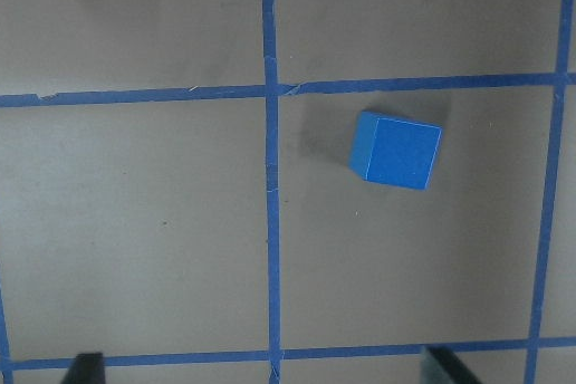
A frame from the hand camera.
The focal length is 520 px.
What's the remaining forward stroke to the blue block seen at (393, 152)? 22.9 cm.
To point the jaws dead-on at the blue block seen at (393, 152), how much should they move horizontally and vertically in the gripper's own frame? Right 11.5 cm / up 5.4 cm.
